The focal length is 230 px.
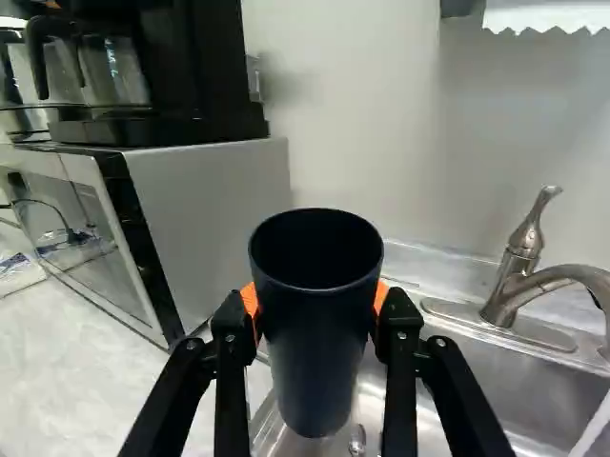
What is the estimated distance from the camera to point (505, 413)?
0.43 meters

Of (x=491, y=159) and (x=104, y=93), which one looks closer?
(x=104, y=93)

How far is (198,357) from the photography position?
0.12 metres

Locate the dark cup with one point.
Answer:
(319,380)

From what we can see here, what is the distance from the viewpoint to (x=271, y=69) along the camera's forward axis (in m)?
0.54

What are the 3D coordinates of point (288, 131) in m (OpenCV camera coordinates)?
(-0.065, -0.273, 0.587)

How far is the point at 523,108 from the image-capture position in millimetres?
382

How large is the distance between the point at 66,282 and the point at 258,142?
21.99 inches

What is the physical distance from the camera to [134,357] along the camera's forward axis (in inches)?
15.13

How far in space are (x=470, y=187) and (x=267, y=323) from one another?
1.683 feet

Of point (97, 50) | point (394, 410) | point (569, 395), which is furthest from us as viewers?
point (569, 395)

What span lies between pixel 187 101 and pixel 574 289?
771 millimetres

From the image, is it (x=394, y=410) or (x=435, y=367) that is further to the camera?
(x=435, y=367)

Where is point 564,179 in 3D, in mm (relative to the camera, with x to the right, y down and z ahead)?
(448, -104, 394)

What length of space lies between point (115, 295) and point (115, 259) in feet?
0.37

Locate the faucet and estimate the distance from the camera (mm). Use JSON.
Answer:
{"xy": [571, 276], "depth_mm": 273}

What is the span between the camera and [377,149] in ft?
1.68

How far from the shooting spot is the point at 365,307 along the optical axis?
0.11 meters

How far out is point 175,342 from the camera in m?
0.37
